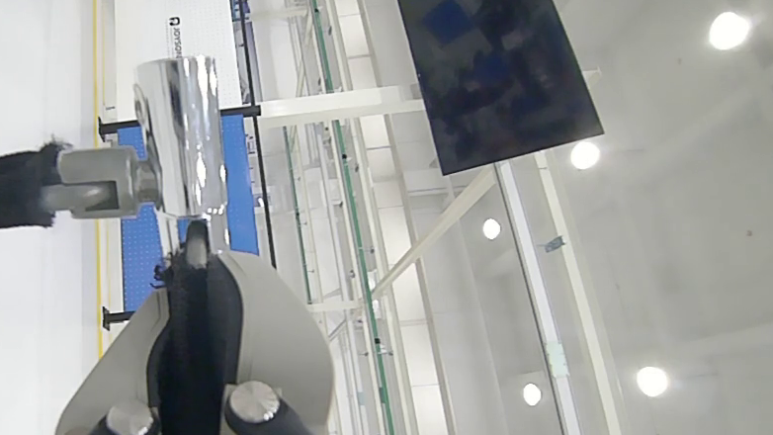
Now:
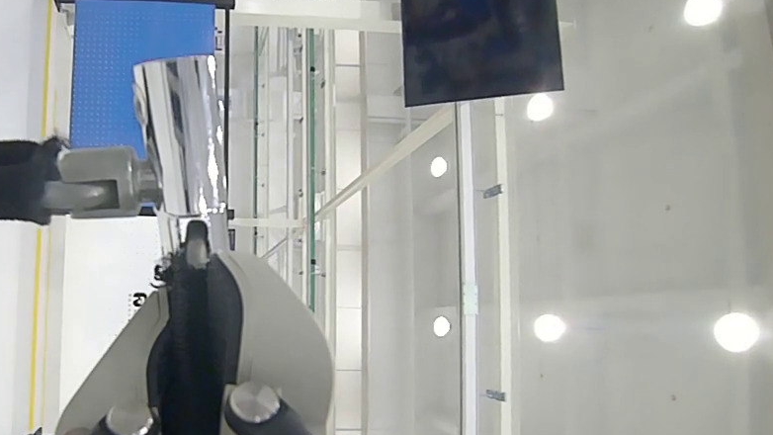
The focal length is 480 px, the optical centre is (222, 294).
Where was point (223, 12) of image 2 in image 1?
[251, 119]
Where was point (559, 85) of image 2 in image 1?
[599, 130]
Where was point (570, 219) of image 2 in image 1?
[647, 261]
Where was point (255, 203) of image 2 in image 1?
[308, 289]
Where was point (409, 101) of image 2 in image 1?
[446, 170]
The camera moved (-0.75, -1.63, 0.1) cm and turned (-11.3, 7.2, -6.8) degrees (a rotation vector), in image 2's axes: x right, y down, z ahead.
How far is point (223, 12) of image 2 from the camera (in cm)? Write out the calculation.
Same point in image 1: (251, 119)
Lens distortion: small
With the camera's turn undone = (251, 119) rotated by (11.3, -7.2, 6.8) degrees = (219, 4)
Disparity in y = 4 − 12 = -8 px, too small to triangulate
Depth ≈ 277.9 cm
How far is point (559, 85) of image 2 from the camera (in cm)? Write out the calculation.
Same point in image 1: (599, 130)
Lens distortion: too large to triangulate
Depth ≈ 249.5 cm
